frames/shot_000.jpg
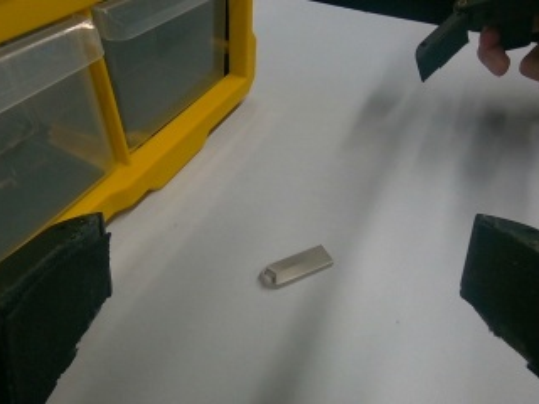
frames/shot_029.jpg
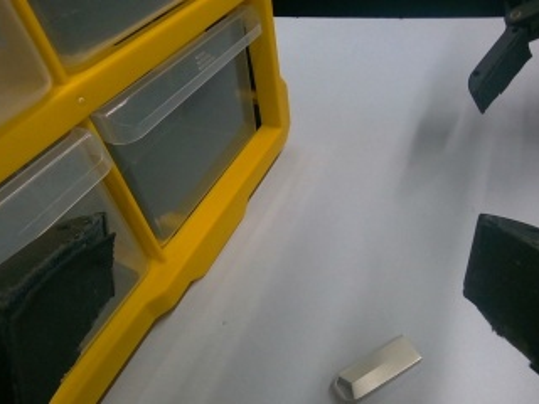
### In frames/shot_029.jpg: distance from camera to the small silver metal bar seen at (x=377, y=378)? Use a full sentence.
The depth at the small silver metal bar seen at (x=377, y=378) is 156 millimeters.

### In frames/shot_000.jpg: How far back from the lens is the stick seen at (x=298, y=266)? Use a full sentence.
The estimated depth of the stick seen at (x=298, y=266) from the camera is 194 millimeters.

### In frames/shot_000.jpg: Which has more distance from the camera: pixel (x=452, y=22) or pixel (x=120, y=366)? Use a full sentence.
Given pixel (x=120, y=366) and pixel (x=452, y=22), the farther one from the lens is pixel (x=452, y=22).

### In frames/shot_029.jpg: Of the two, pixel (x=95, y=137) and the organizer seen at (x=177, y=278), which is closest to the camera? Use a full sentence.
Between pixel (x=95, y=137) and the organizer seen at (x=177, y=278), the one that comes first in depth is pixel (x=95, y=137).

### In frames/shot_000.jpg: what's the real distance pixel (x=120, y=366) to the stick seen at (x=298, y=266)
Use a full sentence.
Pixel (x=120, y=366) and the stick seen at (x=298, y=266) are 97 millimeters apart.

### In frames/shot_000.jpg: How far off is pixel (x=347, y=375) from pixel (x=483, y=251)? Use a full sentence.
distance from pixel (x=483, y=251) to pixel (x=347, y=375) is roughly 104 millimeters

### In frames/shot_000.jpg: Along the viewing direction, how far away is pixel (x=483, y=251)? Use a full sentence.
The range from the camera to pixel (x=483, y=251) is 82 millimeters.

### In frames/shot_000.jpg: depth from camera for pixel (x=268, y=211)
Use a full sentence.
Pixel (x=268, y=211) has a depth from the camera of 224 millimeters.

